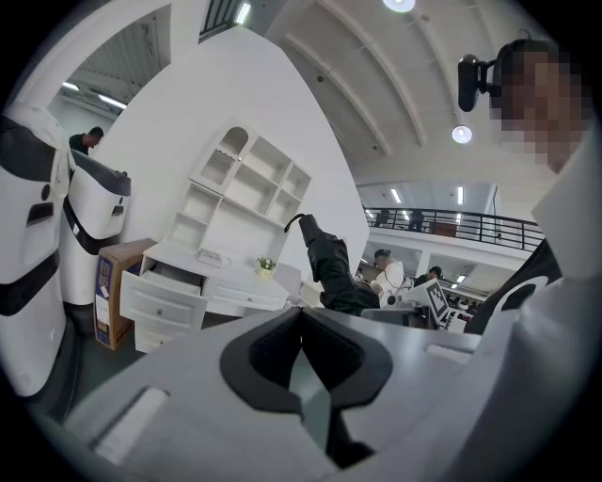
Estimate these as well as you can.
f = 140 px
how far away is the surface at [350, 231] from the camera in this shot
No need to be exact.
Maybe 2.5 m.
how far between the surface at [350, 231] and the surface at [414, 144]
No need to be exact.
Approximately 5.1 m.
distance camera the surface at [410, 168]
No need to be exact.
Roughly 4.3 m from the viewpoint.
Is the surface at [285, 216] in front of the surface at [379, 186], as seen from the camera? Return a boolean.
true
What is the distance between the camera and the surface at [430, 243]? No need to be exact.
I'd say 3.5 m.
